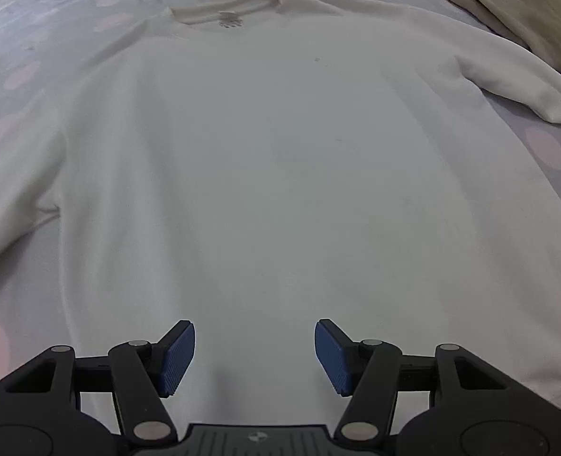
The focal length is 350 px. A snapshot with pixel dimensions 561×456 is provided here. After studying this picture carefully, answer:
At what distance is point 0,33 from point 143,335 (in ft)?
2.740

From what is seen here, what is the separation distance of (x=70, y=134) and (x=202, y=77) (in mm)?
160

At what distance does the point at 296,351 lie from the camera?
8.55 inches

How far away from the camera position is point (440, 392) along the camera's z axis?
7.3 centimetres

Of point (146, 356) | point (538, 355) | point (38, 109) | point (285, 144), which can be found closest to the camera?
point (146, 356)

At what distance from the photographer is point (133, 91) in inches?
14.05

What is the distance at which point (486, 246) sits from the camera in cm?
25.8

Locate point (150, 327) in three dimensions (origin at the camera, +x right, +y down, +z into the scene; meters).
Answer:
(-0.087, 0.066, 0.218)

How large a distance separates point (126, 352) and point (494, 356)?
0.809ft

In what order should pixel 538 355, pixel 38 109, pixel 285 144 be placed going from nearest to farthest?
pixel 538 355, pixel 285 144, pixel 38 109

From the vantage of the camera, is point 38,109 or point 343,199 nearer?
point 343,199

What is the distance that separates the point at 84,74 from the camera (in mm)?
387

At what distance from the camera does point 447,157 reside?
311 mm

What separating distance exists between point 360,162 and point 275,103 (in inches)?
4.37

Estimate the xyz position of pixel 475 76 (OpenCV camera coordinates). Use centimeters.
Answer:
(24.8, -19.3, 36.7)

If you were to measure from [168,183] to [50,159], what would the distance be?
132mm

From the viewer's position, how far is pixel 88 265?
0.789ft

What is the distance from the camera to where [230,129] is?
319mm

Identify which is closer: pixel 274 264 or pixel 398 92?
pixel 274 264

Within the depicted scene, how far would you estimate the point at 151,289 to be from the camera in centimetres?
23.2

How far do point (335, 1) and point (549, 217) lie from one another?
0.419 meters

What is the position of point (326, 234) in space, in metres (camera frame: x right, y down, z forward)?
(0.034, 0.005, 0.260)

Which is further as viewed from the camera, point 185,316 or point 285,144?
point 285,144
